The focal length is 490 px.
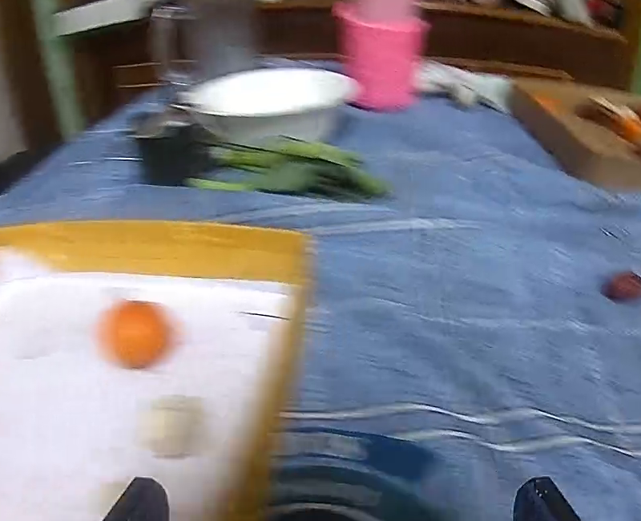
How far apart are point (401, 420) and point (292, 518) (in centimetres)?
6.5

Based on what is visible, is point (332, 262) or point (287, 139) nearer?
point (332, 262)

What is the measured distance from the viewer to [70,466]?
185mm

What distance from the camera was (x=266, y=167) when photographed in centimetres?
38.3

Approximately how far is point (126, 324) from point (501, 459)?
18.1 centimetres

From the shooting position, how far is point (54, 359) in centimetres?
23.9

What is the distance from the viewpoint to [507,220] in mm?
327

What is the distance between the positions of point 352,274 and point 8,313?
22.1cm

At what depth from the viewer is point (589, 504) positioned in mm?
161

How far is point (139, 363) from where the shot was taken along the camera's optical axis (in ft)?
0.730

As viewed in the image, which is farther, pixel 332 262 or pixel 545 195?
pixel 545 195

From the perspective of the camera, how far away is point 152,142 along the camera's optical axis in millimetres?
360

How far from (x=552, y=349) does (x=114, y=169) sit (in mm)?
380

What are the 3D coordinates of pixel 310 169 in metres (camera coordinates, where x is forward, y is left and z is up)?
(0.344, 0.007, 0.064)

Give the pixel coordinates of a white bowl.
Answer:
[268, 102]

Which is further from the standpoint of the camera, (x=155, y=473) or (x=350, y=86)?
(x=350, y=86)

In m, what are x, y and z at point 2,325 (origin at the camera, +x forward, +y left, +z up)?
(0.263, 0.201, -0.032)

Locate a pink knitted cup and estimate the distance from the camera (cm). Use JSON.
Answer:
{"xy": [382, 54], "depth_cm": 48.2}

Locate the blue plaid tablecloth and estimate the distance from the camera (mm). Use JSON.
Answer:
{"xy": [489, 374], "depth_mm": 221}

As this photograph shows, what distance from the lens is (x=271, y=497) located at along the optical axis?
17.6 cm

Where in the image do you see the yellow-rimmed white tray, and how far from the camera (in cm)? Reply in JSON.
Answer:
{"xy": [80, 242], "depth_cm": 28.1}
